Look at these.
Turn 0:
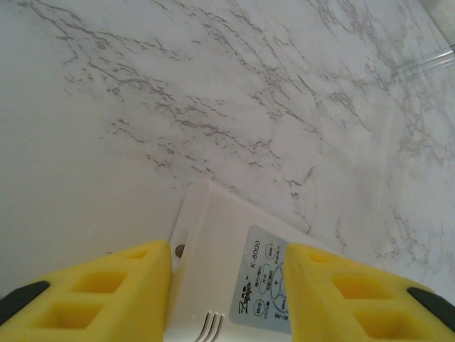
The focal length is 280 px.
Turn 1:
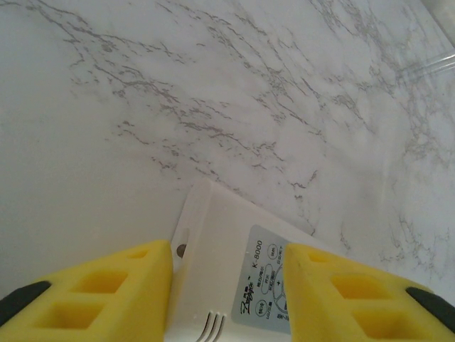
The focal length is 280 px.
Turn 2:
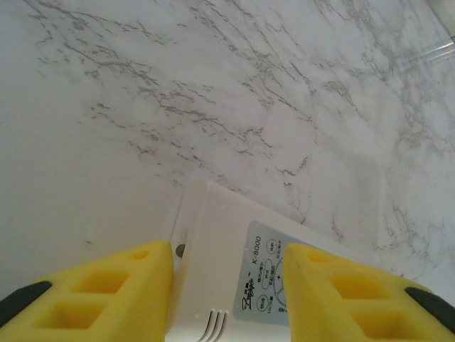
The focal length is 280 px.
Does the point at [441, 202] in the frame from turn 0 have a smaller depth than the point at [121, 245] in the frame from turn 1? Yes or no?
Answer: no
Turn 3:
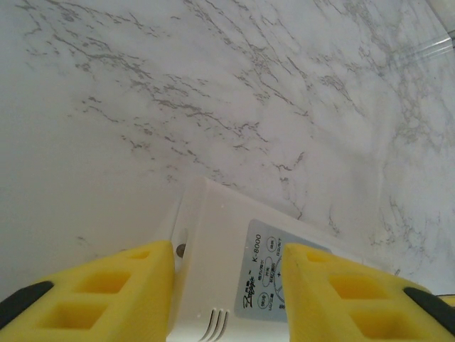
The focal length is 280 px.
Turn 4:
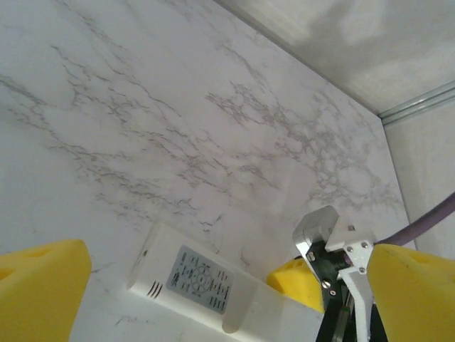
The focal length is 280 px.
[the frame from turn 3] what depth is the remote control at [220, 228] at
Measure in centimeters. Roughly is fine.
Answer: 10 cm
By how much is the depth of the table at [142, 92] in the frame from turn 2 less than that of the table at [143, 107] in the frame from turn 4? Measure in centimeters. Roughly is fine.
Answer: 16 cm
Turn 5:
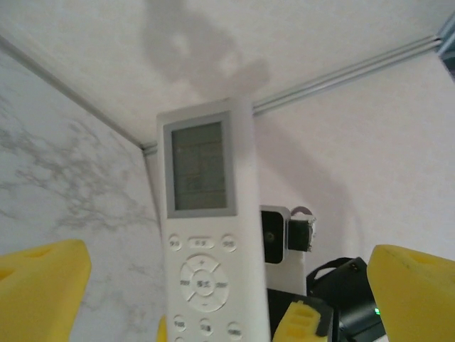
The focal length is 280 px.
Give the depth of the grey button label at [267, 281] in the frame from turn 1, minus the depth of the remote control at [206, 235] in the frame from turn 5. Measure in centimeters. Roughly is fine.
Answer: -3 cm
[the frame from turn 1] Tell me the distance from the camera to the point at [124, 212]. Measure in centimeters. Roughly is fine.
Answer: 10 cm
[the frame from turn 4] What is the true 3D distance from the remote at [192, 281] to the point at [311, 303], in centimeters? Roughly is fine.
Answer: 13 cm
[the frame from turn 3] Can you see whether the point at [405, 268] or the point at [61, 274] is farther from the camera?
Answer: the point at [405, 268]
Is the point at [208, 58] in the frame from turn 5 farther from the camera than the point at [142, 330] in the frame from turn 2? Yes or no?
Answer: yes
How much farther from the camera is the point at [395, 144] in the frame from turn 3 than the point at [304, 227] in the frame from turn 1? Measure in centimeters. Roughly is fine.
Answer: 11 cm
